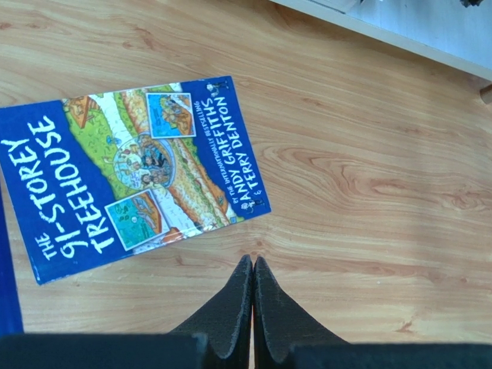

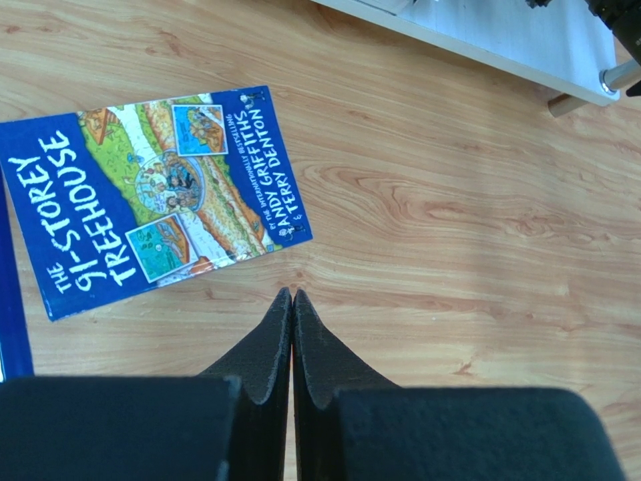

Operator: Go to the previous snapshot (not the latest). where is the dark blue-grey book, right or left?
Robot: left
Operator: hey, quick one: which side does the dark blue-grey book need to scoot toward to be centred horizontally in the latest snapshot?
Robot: right
